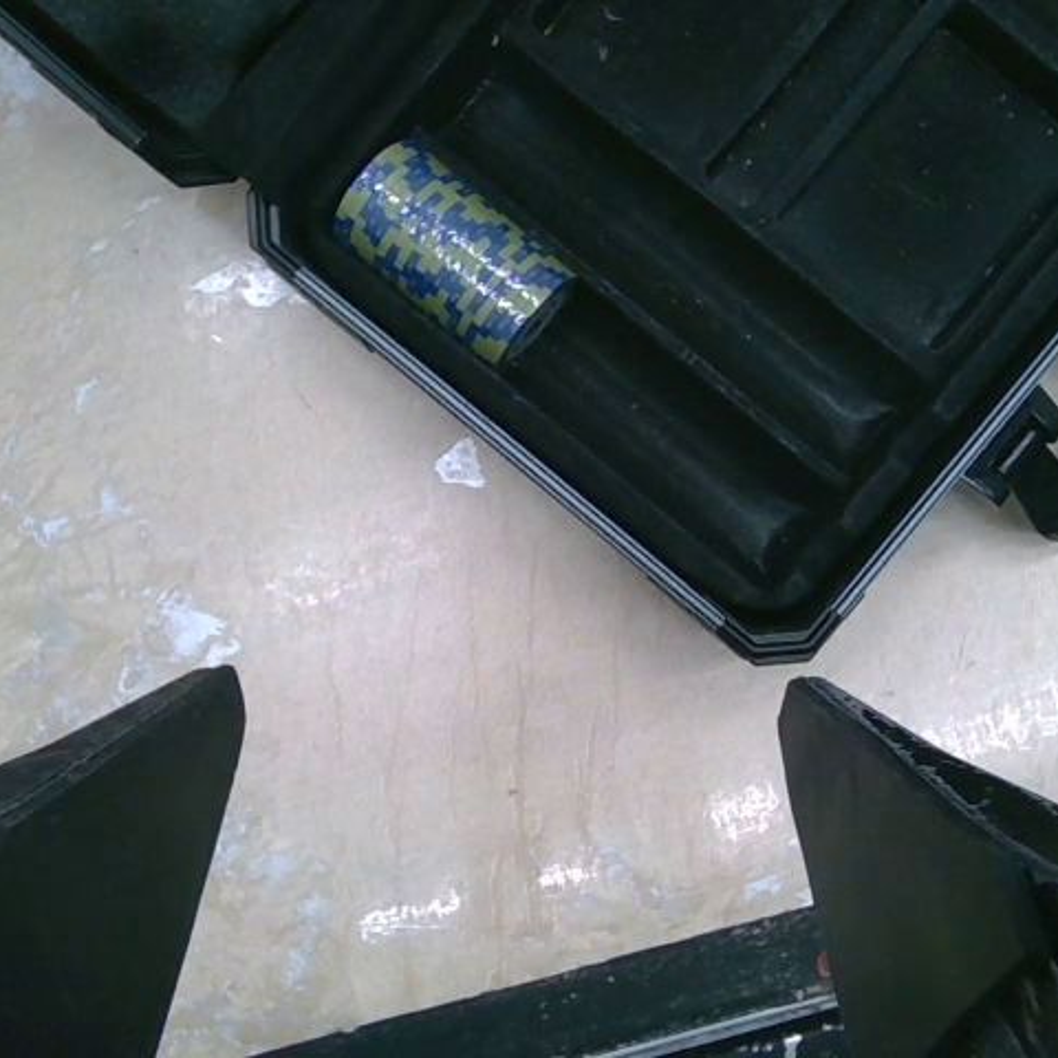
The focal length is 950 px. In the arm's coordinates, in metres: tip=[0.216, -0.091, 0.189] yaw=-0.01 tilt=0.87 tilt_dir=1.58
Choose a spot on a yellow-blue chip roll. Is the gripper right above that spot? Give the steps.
Yellow-blue chip roll: at (470, 265)
Going straight down, the gripper lands at: (546, 621)
Error right in the picture ≈ -0.022 m
Error up in the picture ≈ 0.107 m
Picture right, in the arm's axes = (cos(yaw), sin(yaw)) = (cos(-0.01), sin(-0.01)) = (1.000, -0.010)
Picture up, in the arm's axes = (-sin(yaw), cos(yaw)) = (0.010, 1.000)
Move = error right * picture right + error up * picture up = -0.022 * (1.000, -0.010) + 0.107 * (0.010, 1.000) = (-0.021, 0.107) m
New position = tip + move = (0.216, -0.091) + (-0.021, 0.107) = (0.195, 0.016) m
Length of the move = sqrt((-0.021)^2 + 0.107^2) = 0.109 m
Lined up (within 0.02 m)? 0.109 >= 0.02, so no
